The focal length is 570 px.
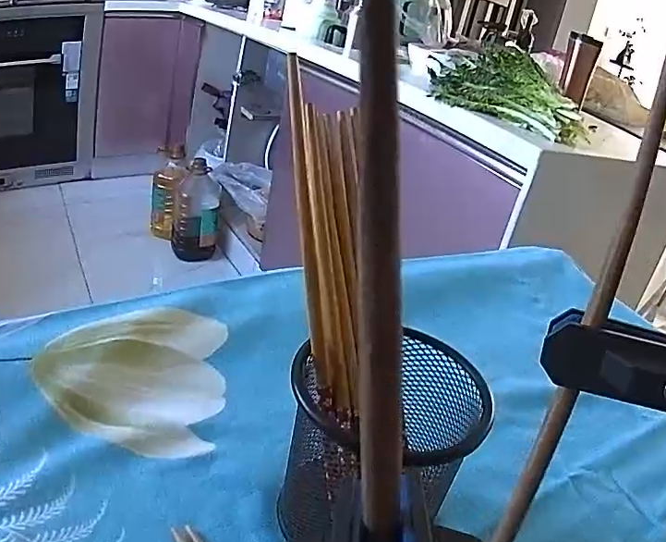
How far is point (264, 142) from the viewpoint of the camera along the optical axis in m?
1.800

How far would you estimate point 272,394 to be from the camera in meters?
0.358

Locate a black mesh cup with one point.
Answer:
(435,407)

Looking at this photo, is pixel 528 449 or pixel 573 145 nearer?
pixel 528 449

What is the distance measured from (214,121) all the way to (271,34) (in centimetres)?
53.7

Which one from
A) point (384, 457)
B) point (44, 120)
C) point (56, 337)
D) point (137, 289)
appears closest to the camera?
point (384, 457)

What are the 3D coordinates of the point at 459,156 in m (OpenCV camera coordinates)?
(0.213, -0.198, 0.946)

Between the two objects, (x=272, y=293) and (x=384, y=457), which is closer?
(x=384, y=457)

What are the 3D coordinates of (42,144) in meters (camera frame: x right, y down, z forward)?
(-1.238, -0.568, 2.175)

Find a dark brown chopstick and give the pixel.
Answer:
[378, 228]

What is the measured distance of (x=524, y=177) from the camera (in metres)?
0.833

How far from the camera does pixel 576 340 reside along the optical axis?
0.149 m

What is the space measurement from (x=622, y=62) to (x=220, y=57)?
3.656m

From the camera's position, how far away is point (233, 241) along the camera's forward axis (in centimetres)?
194.3

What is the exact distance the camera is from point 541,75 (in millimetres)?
936

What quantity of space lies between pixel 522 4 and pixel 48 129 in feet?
10.871

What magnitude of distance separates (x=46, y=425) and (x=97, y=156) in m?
2.310

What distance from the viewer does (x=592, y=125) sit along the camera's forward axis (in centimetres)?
116.1

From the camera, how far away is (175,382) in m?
0.346
